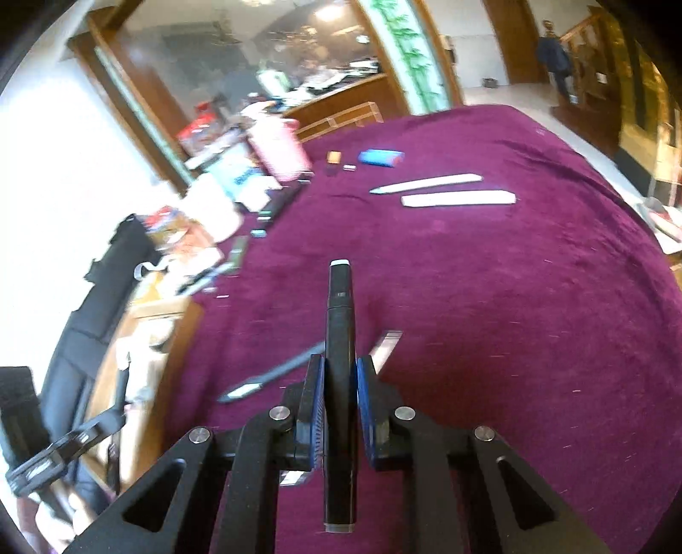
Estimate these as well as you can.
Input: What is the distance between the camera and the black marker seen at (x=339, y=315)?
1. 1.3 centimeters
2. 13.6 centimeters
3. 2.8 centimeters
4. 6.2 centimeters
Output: 2.
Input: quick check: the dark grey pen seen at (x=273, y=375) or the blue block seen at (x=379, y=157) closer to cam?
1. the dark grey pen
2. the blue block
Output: 1.
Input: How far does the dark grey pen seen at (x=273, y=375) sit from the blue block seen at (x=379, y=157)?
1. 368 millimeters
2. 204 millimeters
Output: 1.
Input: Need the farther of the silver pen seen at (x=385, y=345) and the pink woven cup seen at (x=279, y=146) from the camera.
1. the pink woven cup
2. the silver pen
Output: 1.
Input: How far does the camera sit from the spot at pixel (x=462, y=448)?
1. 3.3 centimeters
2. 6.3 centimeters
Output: 2.
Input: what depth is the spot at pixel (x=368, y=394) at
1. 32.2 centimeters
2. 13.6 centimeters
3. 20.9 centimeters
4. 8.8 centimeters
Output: 4.
